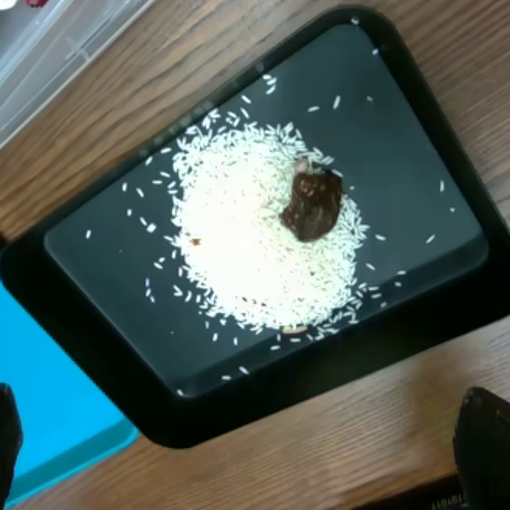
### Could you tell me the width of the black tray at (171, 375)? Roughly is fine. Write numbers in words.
One hundred ninety-three millimetres.

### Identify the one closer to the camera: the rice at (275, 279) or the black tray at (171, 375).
The rice.

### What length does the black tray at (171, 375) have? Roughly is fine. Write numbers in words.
Two hundred seventy-four millimetres.

